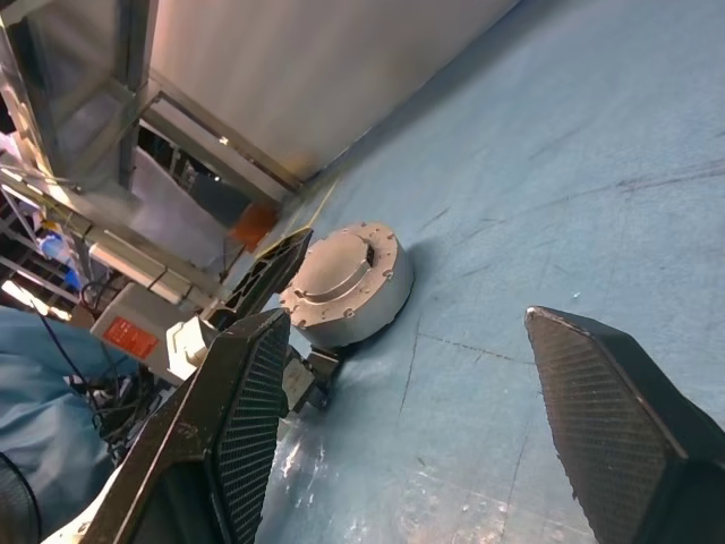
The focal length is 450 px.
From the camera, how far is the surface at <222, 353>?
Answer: 78 mm
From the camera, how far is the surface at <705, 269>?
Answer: 148 mm
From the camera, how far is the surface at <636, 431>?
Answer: 66 mm
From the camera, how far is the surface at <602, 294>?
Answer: 176 mm
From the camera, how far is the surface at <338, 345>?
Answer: 312 mm
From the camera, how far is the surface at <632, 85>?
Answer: 242 mm
